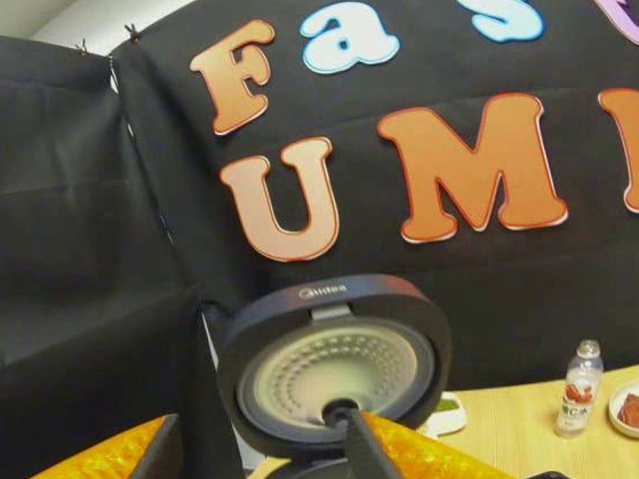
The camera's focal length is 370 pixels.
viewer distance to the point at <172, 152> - 1012mm
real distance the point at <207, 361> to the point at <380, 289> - 915mm
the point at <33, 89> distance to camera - 722mm
